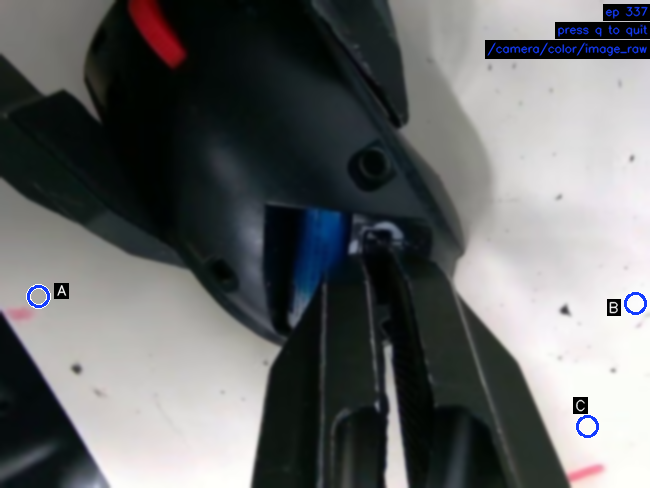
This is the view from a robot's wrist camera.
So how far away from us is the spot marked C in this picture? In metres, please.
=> 0.122
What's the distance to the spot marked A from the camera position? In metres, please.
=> 0.141
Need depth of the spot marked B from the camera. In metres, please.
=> 0.112
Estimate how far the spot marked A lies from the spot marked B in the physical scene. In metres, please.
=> 0.168
